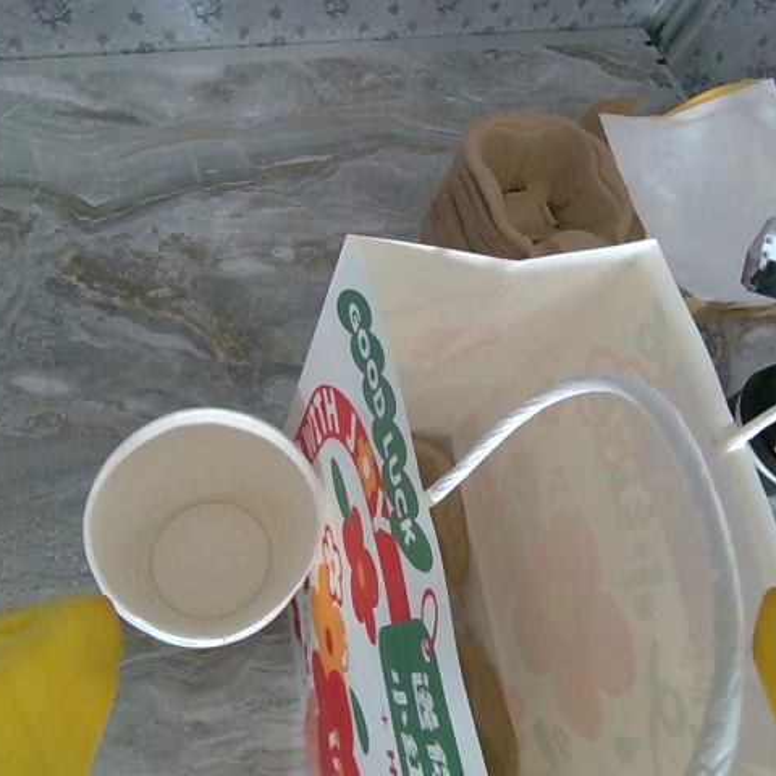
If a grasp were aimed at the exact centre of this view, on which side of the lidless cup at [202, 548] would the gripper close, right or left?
right
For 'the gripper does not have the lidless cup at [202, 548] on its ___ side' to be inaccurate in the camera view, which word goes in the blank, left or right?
left
